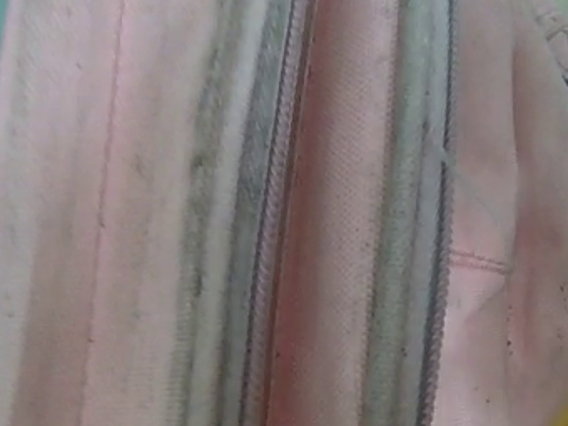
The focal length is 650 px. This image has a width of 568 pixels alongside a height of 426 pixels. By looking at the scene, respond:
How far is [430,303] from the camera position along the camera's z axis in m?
0.097

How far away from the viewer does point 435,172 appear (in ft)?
0.331

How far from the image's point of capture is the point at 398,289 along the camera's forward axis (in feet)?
0.321

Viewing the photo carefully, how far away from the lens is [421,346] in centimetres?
9.6
